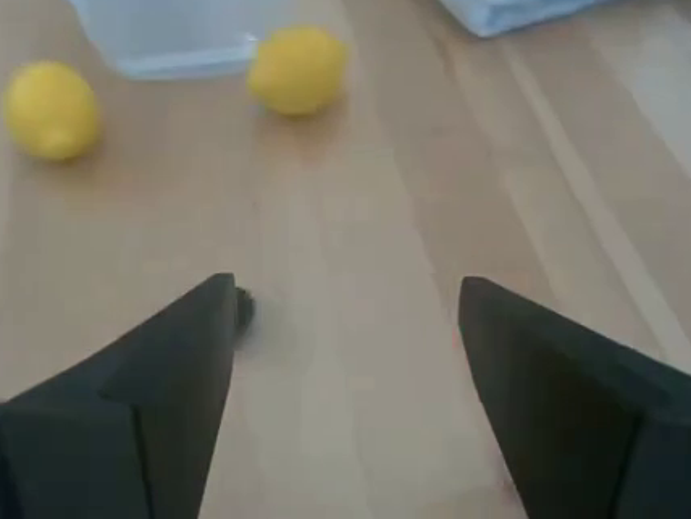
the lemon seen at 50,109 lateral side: Left.
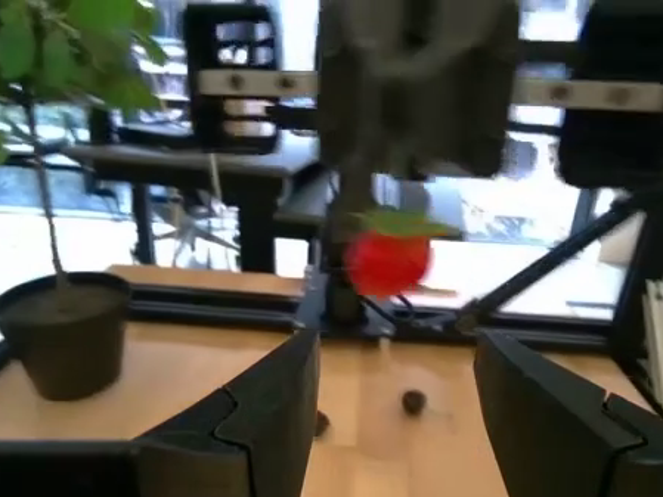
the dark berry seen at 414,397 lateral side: Right.
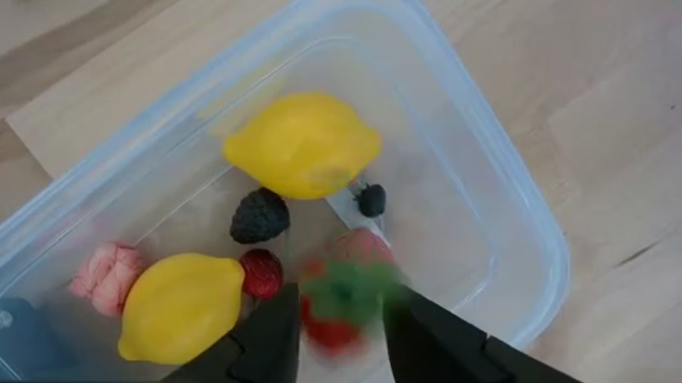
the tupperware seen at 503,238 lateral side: Right.
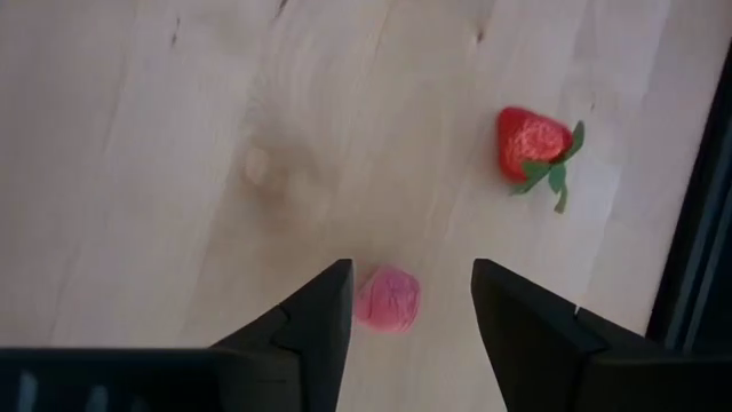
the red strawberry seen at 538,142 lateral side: Right.
